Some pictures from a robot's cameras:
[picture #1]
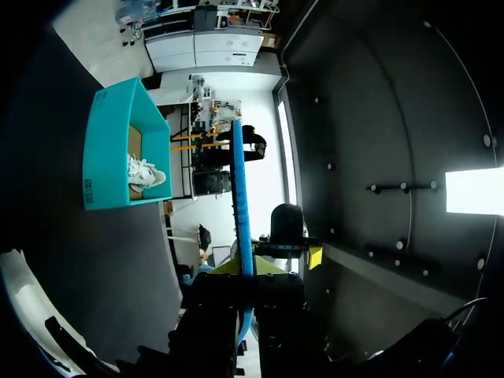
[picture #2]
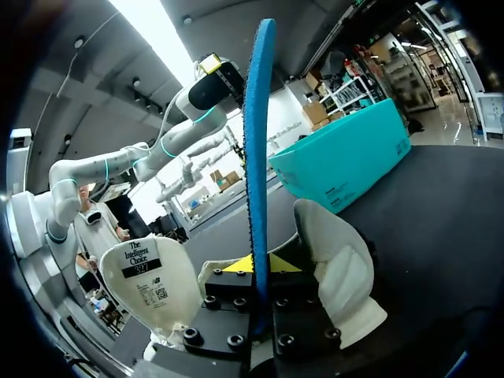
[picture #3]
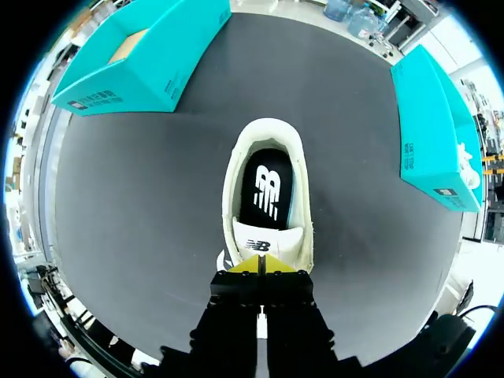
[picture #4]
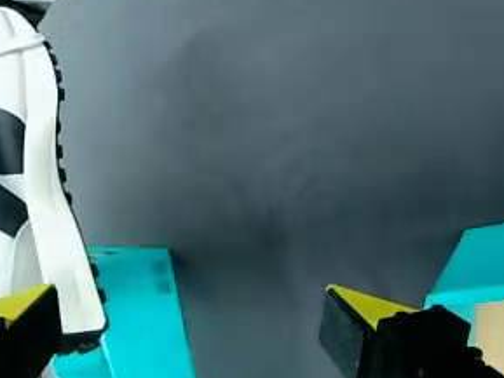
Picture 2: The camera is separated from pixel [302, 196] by 0.4 metres.
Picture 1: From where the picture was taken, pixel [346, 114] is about 2.3 metres away.
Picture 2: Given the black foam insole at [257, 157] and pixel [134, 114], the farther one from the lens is pixel [134, 114].
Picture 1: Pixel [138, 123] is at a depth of 0.5 metres.
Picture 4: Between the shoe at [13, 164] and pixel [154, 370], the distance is 0.4 metres.
